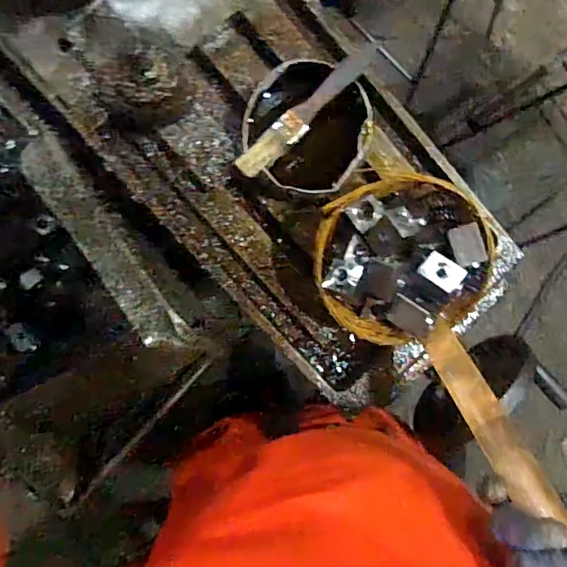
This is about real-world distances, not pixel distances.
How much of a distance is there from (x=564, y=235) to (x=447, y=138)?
16.99 inches

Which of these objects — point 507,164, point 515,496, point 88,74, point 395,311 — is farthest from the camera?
point 507,164

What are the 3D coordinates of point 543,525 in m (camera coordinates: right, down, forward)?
(0.154, 0.142, 0.286)

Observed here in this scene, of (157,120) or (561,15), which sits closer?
(157,120)

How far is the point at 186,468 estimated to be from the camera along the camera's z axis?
484mm

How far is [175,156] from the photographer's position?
1.552 feet

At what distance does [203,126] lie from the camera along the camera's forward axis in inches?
18.64

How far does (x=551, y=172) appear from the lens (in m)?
1.332

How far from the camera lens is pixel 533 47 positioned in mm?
1435

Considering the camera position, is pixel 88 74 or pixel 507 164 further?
pixel 507 164

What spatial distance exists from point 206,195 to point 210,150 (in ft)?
0.144

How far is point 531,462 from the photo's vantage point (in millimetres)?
326

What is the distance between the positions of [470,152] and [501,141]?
0.087 m

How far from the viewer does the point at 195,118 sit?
470 millimetres

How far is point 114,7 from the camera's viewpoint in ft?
1.410

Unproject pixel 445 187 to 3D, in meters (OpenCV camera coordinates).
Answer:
(0.128, -0.075, 0.385)

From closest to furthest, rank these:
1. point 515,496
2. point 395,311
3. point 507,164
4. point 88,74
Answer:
point 515,496
point 395,311
point 88,74
point 507,164

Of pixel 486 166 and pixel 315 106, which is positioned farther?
pixel 486 166

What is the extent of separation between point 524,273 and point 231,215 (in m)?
1.203

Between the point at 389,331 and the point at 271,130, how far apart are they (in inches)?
7.55

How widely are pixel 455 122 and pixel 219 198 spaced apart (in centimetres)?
108.6

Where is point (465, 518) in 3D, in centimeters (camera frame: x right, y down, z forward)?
(12.8, 16.4, 34.6)

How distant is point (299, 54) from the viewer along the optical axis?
0.472 meters
